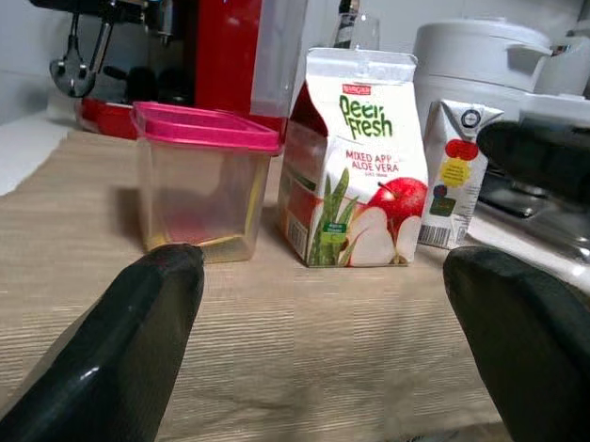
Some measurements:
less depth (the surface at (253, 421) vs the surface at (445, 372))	the surface at (253, 421)
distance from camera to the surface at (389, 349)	0.17 metres
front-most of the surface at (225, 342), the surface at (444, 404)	the surface at (225, 342)
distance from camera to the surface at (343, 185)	0.19 metres
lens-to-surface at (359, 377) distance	0.17 metres
